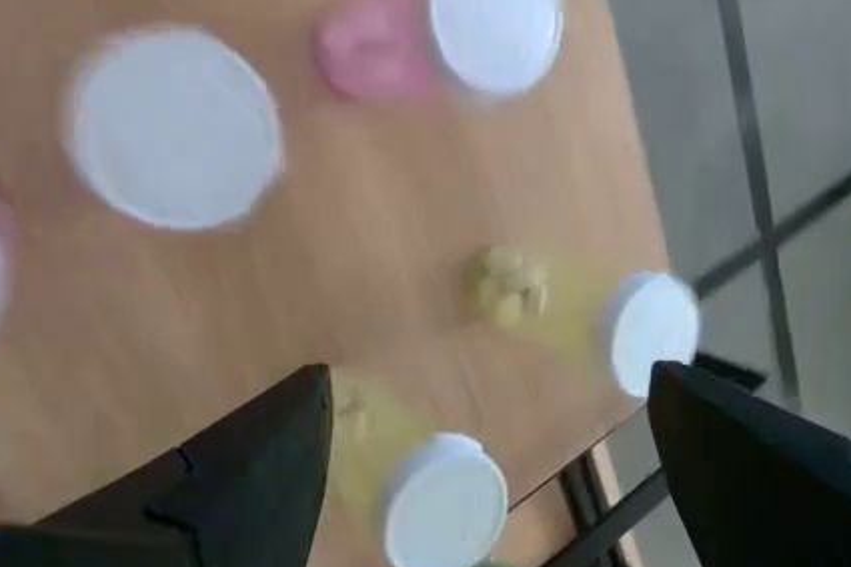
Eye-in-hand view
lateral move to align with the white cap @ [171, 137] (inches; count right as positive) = -1.8
